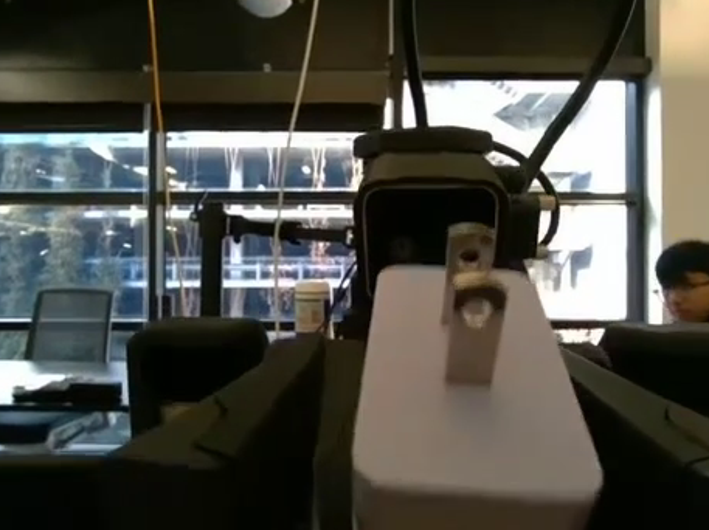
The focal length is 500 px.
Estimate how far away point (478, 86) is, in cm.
336.8
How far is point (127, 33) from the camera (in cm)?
312.0
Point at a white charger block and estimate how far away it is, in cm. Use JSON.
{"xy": [472, 437], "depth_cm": 6.0}
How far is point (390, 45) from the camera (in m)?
3.225
